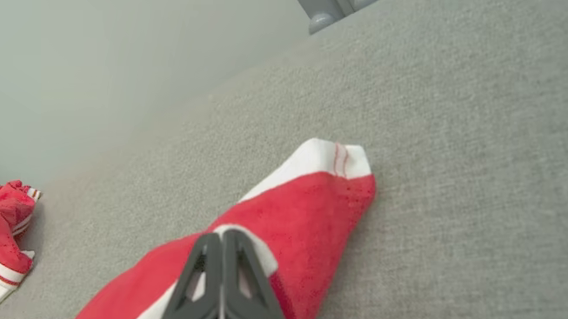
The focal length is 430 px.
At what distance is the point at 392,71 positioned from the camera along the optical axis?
23.6 centimetres

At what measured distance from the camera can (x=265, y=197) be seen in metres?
0.16

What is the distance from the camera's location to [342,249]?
0.16 metres

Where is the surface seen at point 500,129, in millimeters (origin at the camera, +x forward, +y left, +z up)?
(174, -78, 10)

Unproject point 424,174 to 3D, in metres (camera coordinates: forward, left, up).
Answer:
(0.178, -0.053, -0.006)

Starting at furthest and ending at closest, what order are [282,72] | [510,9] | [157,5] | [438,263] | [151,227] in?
1. [157,5]
2. [282,72]
3. [151,227]
4. [510,9]
5. [438,263]

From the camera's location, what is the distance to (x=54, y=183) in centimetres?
48.9

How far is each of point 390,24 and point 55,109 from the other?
79.7 cm

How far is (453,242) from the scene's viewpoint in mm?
152

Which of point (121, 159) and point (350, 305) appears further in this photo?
point (121, 159)

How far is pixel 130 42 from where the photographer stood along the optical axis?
2.363ft

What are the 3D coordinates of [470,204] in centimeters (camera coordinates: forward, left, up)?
(15.9, -6.3, -1.6)

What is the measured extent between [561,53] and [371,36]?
4.57 inches

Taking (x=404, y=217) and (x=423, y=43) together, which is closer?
(x=404, y=217)

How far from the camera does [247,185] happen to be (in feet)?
0.78

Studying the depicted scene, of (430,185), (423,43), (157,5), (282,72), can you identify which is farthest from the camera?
(157,5)

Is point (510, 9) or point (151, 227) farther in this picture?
point (151, 227)

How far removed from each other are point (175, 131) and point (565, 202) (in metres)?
0.28

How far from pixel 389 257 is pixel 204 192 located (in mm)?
132

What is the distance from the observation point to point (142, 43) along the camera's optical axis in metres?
0.72

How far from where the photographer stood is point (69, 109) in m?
0.85

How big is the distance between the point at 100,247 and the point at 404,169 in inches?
8.73

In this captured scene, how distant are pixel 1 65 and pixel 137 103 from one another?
0.929 feet
